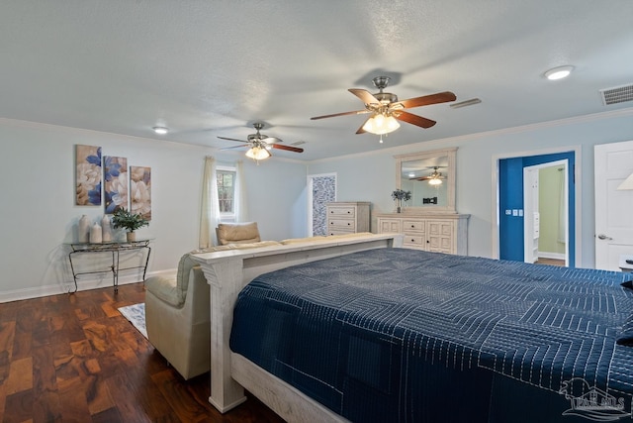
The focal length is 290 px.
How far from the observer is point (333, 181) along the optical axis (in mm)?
7156

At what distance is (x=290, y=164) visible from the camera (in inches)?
286

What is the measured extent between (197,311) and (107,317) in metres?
2.11

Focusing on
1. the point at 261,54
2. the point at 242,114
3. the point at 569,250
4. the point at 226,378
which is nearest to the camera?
the point at 226,378

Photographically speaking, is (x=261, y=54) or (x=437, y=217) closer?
(x=261, y=54)

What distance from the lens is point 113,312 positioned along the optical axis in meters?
3.50

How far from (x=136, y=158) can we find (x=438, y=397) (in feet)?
18.0

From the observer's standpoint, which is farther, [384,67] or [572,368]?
[384,67]

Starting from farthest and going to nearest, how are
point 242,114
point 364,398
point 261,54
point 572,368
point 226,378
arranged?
point 242,114
point 261,54
point 226,378
point 364,398
point 572,368

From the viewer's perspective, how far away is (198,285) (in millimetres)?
2000

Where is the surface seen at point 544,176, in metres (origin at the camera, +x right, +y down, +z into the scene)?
(5.48, -0.83, 7.08)

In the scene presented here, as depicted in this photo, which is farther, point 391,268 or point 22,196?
point 22,196

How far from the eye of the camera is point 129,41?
2.06m

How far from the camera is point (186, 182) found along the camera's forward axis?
5523mm

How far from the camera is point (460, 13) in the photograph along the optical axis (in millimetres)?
1788

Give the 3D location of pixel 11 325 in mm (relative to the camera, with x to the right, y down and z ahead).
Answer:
(-3249, 1211, 3135)

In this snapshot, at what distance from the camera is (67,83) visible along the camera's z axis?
276cm

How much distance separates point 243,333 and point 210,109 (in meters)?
2.75

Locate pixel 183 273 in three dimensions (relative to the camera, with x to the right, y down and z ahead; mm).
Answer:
(-939, 440, 2078)

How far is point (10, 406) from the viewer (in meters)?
1.85

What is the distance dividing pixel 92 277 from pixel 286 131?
379 centimetres

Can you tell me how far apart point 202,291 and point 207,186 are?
4055 millimetres

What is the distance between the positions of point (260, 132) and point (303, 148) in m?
1.38
